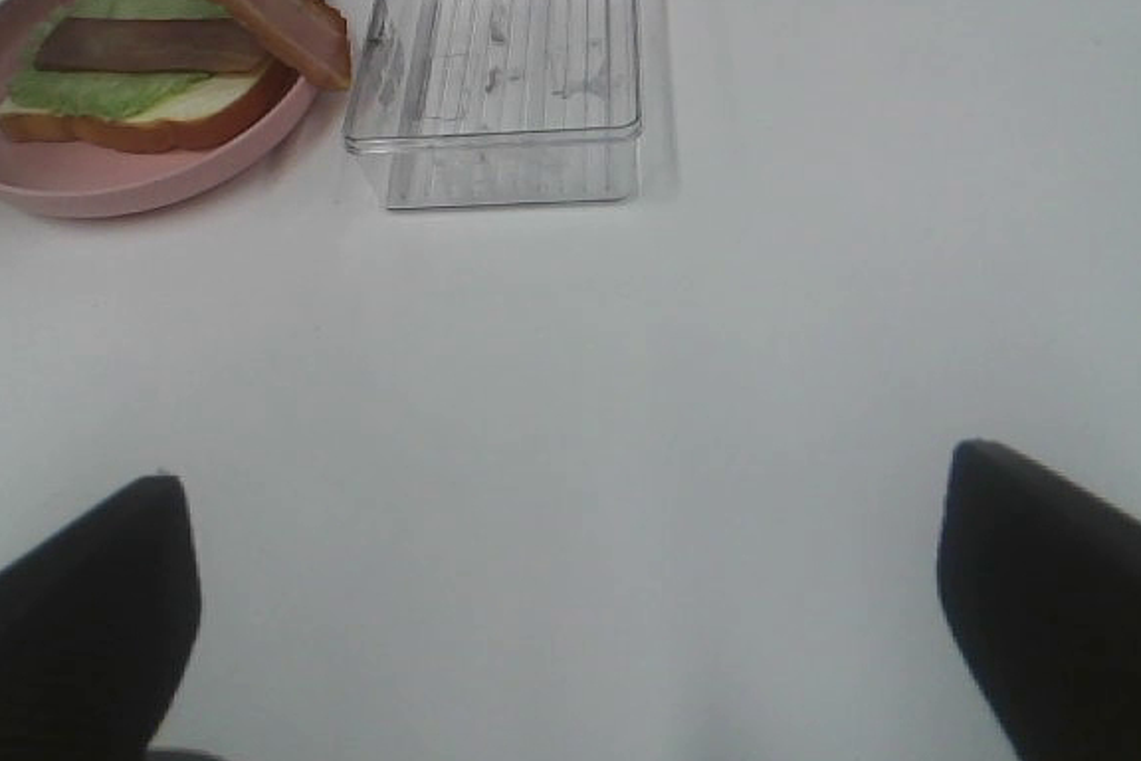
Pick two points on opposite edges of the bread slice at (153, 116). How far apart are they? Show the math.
Actual span ≈ 14.0 cm
Opposite edges: (8, 137), (280, 98)
Apparent span = √((280 - 8)² + (137 - 98)²) = 275 px
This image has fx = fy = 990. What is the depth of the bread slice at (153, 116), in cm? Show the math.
Depth = focal length · actual span / apparent span = 990 · 14.0 / 275 = 50.4 cm
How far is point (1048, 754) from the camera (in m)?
0.10
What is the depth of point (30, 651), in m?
0.09
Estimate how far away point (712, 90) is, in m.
0.50
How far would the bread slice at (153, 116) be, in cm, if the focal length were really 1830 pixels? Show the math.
Depth = focal length · actual span / apparent span = 1830 · 14.0 / 275 = 93.2 cm
